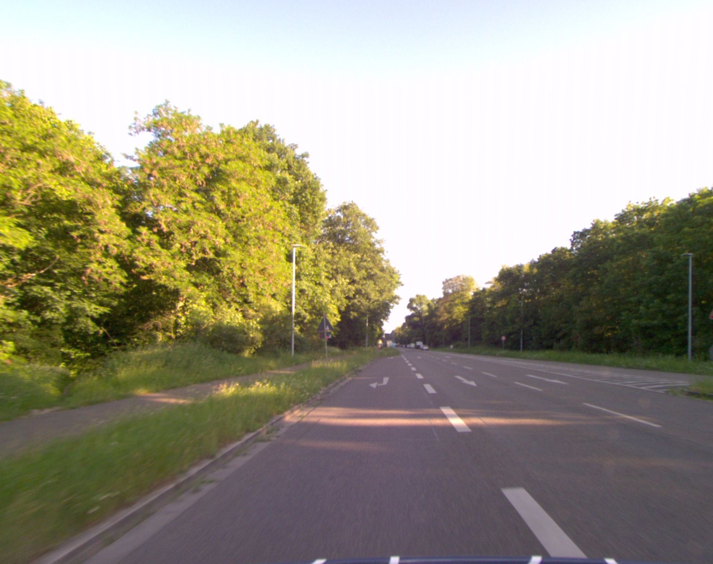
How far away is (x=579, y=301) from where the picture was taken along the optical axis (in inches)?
2069

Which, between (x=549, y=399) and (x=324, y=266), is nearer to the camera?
(x=549, y=399)

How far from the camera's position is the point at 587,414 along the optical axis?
886 centimetres

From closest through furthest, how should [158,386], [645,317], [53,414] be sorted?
[53,414]
[158,386]
[645,317]

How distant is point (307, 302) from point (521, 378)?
22.4 m

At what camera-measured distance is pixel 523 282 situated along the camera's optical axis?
68928 mm

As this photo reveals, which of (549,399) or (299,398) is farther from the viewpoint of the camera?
(549,399)

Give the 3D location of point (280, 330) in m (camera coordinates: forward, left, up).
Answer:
(27.65, 4.77, -3.25)

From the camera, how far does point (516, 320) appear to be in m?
65.6

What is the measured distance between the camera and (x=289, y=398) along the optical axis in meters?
10.2

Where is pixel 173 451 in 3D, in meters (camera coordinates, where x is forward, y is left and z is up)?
(5.00, 2.17, -2.03)

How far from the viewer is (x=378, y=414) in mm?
9757

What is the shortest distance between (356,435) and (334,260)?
41.0m

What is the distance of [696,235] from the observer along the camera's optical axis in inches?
1270

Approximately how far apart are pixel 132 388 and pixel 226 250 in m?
14.2

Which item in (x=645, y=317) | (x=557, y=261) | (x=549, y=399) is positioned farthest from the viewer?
(x=557, y=261)

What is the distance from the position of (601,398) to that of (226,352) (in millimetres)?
15866

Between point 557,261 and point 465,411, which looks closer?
point 465,411

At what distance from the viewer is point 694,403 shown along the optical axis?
33.0 ft

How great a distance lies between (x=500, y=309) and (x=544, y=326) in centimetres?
1650

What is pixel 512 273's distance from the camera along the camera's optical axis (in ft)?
238

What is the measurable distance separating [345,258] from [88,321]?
1116 inches

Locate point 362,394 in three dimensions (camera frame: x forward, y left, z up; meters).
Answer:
(14.05, -0.24, -3.85)
